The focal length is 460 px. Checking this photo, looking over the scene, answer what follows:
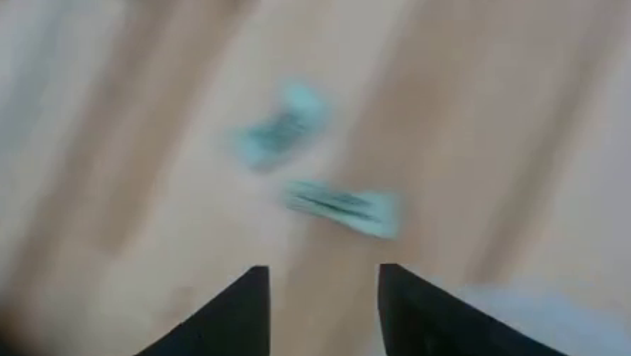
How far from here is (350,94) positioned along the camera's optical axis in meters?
0.267

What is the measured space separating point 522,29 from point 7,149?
329 millimetres

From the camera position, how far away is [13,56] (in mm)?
309

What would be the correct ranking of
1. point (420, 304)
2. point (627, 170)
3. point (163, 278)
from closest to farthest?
point (420, 304) → point (627, 170) → point (163, 278)

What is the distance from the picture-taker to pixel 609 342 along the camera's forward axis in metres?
0.229

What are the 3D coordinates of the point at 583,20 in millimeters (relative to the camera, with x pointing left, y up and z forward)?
(-138, 81, 251)

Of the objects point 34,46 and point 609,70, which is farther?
point 34,46

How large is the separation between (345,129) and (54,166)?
7.57 inches

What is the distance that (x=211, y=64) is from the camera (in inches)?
11.16

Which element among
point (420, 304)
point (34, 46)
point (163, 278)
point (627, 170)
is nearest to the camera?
point (420, 304)

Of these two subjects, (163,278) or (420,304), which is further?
(163,278)

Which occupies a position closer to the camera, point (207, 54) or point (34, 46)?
point (207, 54)

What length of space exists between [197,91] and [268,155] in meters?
0.062

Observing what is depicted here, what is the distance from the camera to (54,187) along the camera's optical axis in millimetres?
292

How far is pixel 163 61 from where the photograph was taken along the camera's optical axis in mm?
289

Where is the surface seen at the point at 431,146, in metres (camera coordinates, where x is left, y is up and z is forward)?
(-0.063, 0.017, 0.256)

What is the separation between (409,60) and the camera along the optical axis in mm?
264

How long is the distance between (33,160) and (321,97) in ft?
0.647

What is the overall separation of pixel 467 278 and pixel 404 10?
0.498 feet

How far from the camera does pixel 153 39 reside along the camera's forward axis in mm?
292

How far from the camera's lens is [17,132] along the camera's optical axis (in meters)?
0.302

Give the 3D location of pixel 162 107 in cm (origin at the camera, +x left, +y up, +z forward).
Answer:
(9.6, 4.4, 28.6)

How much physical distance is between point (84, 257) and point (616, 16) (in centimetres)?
33.1
